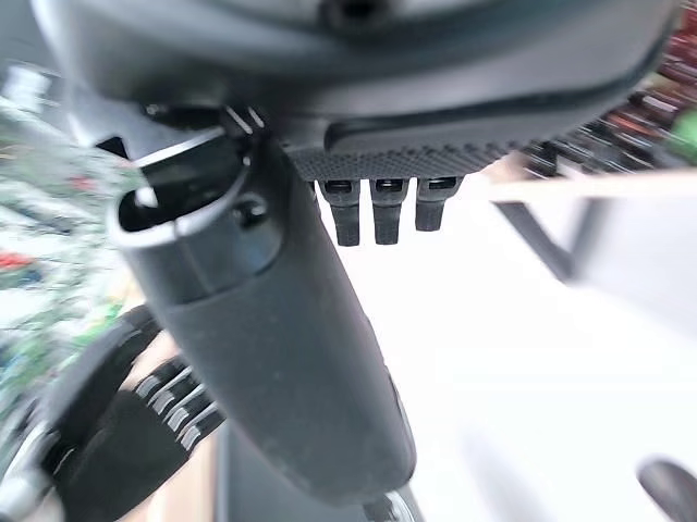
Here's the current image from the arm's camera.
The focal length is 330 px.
How far is the surface at 244,95 from where the picture was taken, in millimeters? Roughly is fine. -> Around 51 mm
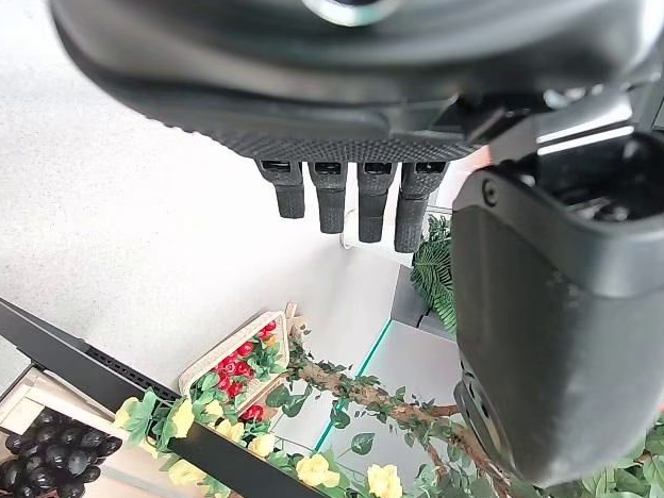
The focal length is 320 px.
How far is the surface at 230,246 from where the picture was taken, in millimeters? Roughly is fine. -> Around 1105 mm
